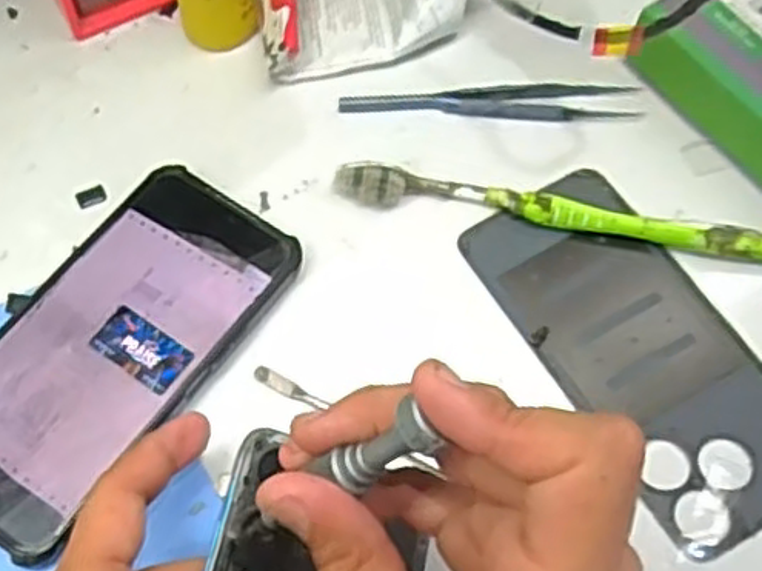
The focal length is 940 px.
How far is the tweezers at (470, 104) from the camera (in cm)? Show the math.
Edge pixels: (340, 112), (639, 112)
Physical size across the line of sight ≈ 13.4 cm
Size in the image = 639 − 340 = 299 px
Distance from the camera = focal length × physical size ÷ size in the image = 940 × 13.4 ÷ 299 = 42.1 cm
